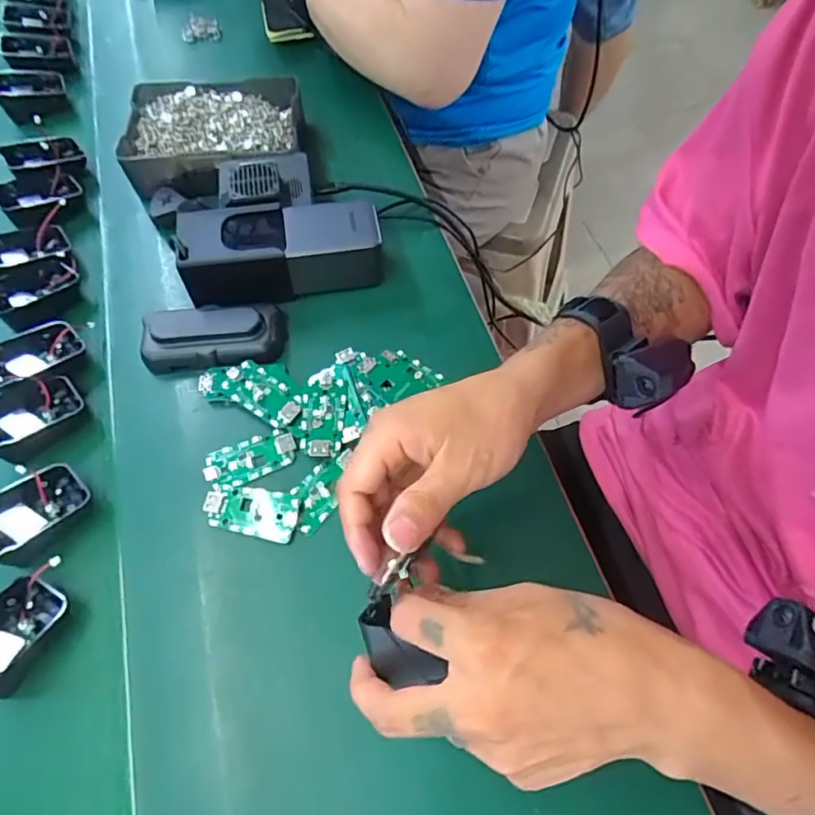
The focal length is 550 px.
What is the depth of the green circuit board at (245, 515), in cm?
36.9
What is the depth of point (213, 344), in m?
0.413
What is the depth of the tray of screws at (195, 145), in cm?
53.1
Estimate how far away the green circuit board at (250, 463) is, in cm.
39.0
